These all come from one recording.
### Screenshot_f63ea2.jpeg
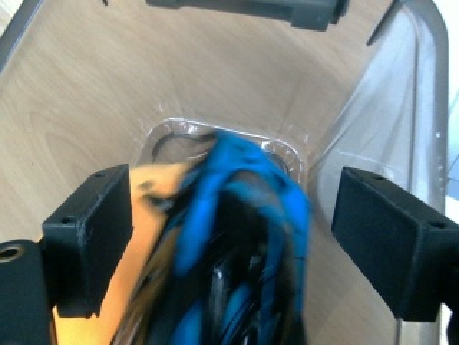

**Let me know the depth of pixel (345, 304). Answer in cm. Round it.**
21 cm

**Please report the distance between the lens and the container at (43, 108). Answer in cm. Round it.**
25 cm

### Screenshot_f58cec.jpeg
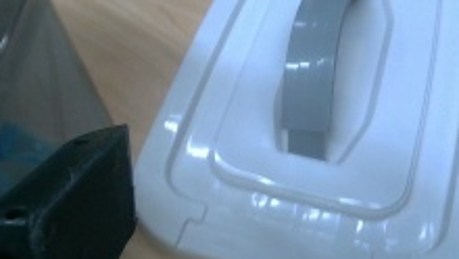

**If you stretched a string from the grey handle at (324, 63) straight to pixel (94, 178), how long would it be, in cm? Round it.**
15 cm

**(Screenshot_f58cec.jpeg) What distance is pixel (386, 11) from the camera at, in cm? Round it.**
26 cm

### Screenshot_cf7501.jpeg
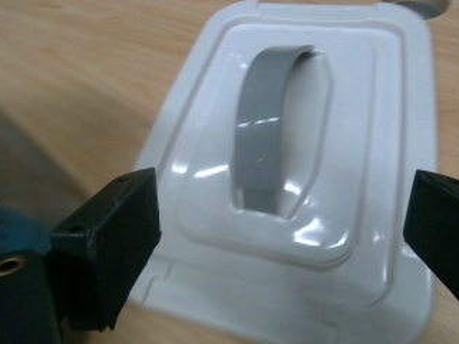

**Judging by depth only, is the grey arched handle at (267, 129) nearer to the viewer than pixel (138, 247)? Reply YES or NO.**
NO

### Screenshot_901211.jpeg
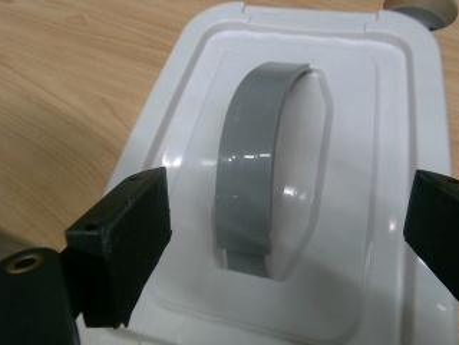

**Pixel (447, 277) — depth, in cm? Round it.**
8 cm

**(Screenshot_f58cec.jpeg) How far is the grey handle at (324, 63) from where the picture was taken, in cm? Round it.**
21 cm

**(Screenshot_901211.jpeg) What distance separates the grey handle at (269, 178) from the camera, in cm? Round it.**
12 cm

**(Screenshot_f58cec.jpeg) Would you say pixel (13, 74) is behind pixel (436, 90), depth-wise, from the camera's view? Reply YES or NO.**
NO

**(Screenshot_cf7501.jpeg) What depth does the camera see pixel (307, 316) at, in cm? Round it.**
15 cm

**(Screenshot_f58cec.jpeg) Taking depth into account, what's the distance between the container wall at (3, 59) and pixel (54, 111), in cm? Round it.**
6 cm

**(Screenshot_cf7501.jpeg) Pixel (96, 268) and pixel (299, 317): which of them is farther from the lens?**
pixel (299, 317)

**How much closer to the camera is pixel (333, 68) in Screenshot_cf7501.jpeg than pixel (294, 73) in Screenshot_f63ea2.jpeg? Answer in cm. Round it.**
5 cm

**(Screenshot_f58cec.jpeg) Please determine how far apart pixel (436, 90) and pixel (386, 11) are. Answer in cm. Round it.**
6 cm

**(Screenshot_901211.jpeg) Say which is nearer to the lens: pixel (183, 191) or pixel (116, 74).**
pixel (183, 191)

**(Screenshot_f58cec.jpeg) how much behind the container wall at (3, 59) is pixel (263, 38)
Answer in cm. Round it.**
15 cm

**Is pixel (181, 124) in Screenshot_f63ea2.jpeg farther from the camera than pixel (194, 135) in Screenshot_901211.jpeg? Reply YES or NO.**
YES

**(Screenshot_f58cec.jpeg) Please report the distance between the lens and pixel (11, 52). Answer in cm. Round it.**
13 cm

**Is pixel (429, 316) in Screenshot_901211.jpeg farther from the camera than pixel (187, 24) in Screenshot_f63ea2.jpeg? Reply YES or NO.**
NO

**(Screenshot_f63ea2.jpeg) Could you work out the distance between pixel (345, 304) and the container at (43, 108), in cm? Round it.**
28 cm

